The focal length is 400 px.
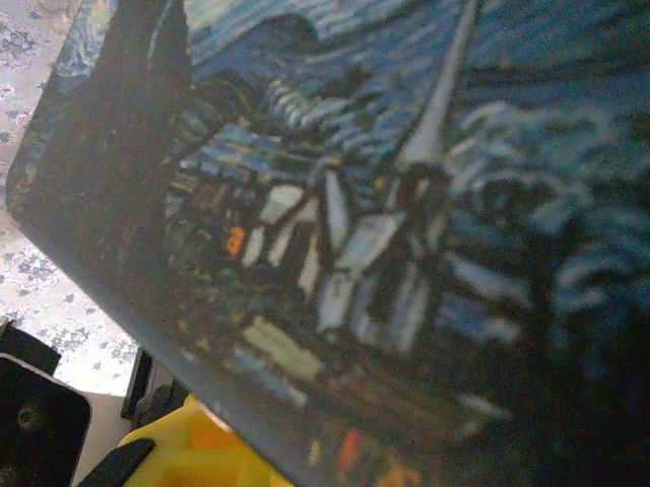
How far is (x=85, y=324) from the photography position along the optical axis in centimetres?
59.2

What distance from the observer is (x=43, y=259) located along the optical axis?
0.550m

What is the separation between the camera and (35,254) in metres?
0.543

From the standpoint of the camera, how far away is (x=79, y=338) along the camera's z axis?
0.588m

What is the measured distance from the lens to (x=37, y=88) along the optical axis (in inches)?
20.85

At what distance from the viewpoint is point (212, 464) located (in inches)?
2.28

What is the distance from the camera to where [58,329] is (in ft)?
1.864

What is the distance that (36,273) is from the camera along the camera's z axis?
0.546 meters
